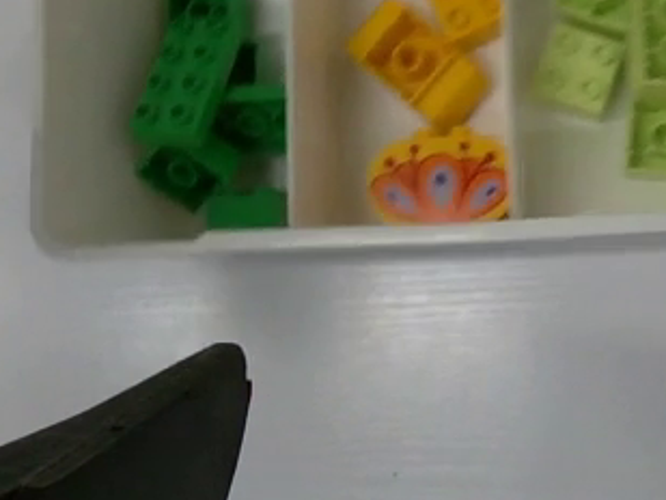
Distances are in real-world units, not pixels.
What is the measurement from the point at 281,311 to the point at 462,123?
12.1cm

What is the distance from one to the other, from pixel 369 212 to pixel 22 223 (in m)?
0.181

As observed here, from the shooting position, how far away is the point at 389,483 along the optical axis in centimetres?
38.2

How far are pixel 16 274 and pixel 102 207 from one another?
0.106 meters

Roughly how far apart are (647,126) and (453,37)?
9.1 cm

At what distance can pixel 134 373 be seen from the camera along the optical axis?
426 mm

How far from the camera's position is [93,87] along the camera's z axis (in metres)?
0.368

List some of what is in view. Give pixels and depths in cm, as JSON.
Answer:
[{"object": "tray", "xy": [408, 240], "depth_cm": 29.0}]

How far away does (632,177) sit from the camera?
34.7 cm

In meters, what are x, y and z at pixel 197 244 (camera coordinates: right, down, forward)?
(-0.047, -0.002, 0.319)

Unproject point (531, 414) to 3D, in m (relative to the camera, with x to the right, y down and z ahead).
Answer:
(0.087, 0.073, 0.363)

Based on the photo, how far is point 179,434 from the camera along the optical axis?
12.4cm

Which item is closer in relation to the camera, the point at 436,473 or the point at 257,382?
the point at 436,473

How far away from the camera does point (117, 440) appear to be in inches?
4.14

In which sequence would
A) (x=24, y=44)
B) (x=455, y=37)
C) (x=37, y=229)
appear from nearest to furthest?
(x=37, y=229) < (x=455, y=37) < (x=24, y=44)

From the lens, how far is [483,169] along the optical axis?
342 millimetres

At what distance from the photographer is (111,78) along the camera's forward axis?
378mm

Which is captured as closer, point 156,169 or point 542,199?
point 542,199
